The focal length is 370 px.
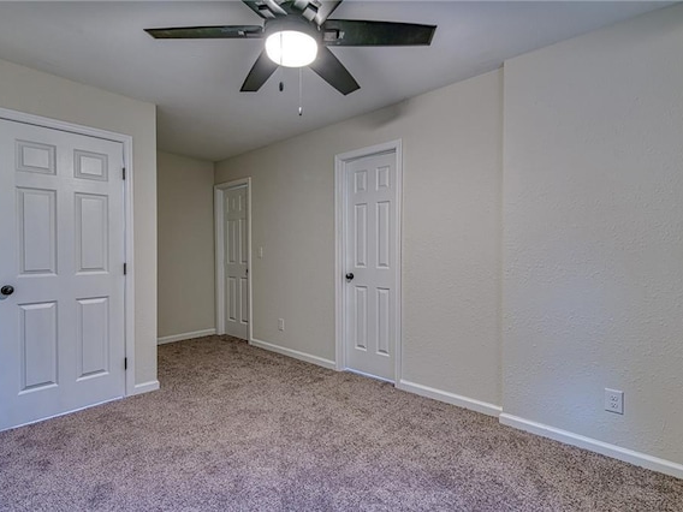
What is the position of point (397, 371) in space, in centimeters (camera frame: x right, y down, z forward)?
(46, 96, 305)

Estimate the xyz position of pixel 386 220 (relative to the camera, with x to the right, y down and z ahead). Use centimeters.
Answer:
(38, -31, 320)

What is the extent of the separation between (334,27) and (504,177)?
1.47 meters

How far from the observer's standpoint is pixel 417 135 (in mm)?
2923

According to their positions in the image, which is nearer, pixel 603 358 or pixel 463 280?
pixel 603 358

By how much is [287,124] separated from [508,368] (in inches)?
109

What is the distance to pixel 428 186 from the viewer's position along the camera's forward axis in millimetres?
2864

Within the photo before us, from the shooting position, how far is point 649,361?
1.97m

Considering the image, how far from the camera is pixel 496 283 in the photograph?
8.36ft

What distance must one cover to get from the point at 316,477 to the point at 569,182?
2.15 metres

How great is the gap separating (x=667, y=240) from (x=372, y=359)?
7.27 feet

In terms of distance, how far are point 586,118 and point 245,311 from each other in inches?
153

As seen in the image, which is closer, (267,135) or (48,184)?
(48,184)

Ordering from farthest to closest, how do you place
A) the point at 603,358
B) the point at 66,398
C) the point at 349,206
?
the point at 349,206 → the point at 66,398 → the point at 603,358

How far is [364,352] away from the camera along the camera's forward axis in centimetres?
340

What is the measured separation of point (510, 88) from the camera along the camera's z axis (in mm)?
2415

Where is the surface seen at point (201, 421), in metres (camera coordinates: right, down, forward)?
(-0.94, 1.11, 2.42)

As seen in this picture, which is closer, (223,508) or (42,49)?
(223,508)

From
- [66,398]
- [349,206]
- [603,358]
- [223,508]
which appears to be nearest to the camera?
[223,508]

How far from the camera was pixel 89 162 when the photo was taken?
8.55ft

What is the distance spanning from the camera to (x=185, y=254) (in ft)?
15.3

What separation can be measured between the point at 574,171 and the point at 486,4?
1.04 metres

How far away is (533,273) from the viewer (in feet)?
7.70
